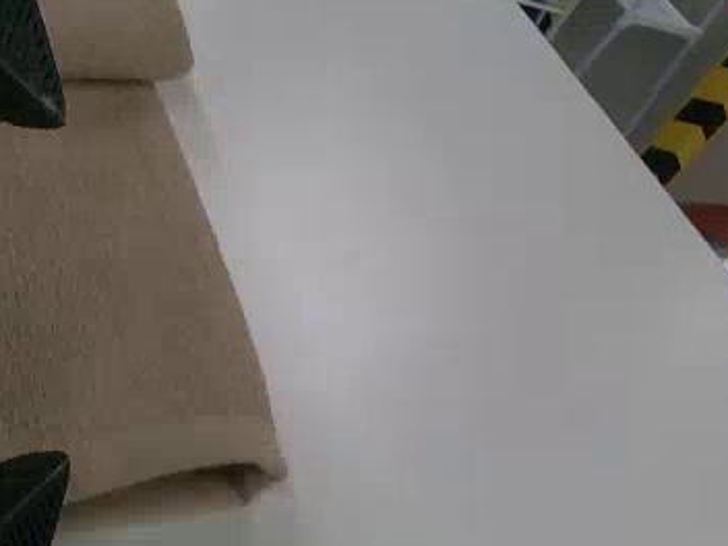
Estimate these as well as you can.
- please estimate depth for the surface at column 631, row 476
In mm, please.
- About 347 millimetres
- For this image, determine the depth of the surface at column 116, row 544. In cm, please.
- About 23.3 centimetres
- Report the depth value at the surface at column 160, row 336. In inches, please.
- About 10.4 inches
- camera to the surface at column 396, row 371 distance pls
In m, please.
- About 0.330 metres
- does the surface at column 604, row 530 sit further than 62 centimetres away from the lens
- Nope
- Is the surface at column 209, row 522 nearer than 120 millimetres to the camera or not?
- Nope
